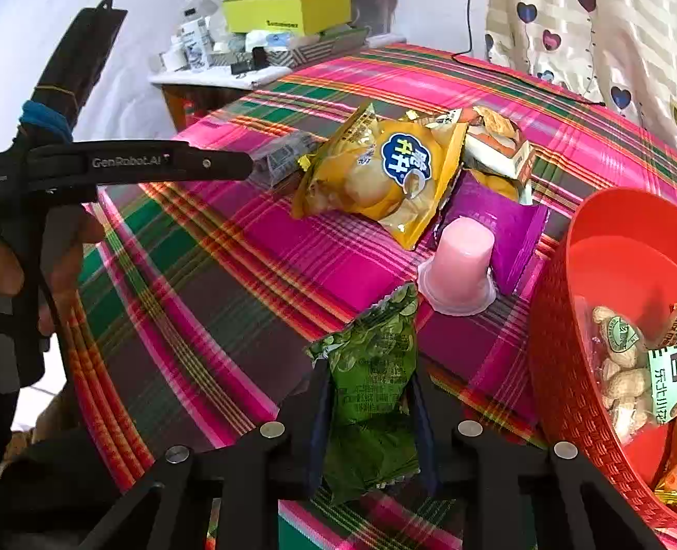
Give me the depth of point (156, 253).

About 22.8cm from the camera.

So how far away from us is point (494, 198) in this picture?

Close to 16.4cm.

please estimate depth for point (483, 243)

Estimated at 14.4cm.

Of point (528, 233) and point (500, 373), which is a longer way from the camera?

Point (528, 233) sits farther back.

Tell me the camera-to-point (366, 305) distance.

Maybe 17.8cm.

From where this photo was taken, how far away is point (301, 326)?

It's 17.4cm away.

